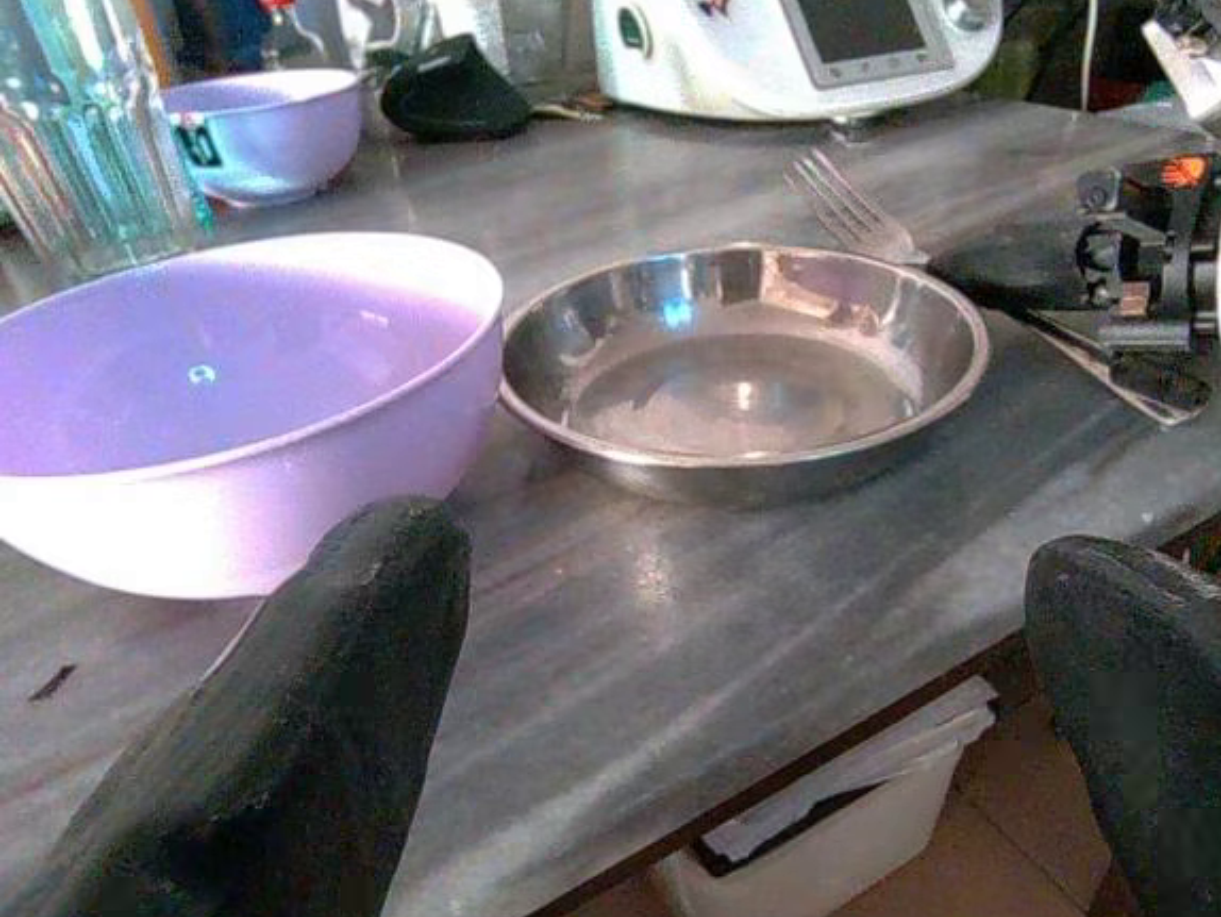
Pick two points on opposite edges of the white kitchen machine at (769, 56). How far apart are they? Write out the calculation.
True size ≈ 30.1 cm
Opposite edges: (598, 56), (992, 56)
Size in the image = 992 - 598 = 394 px
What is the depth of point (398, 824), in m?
0.080
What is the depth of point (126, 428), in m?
0.239
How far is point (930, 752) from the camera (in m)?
0.770
